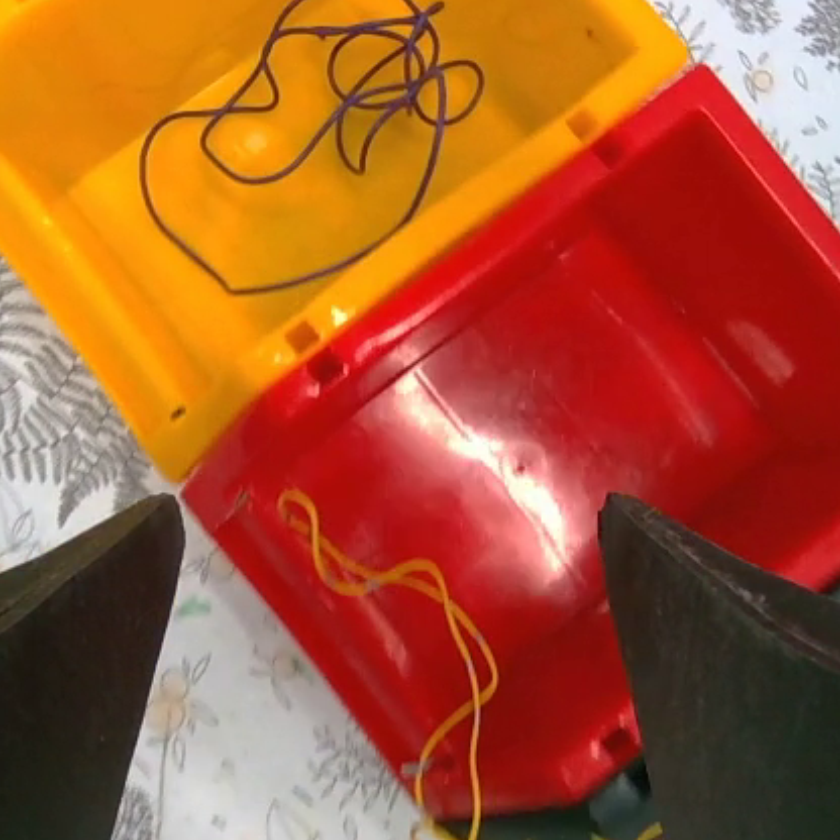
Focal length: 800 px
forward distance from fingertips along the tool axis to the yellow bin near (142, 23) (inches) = 5.9
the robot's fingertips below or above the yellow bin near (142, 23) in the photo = below
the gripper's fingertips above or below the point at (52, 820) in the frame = above
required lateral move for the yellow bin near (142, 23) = left
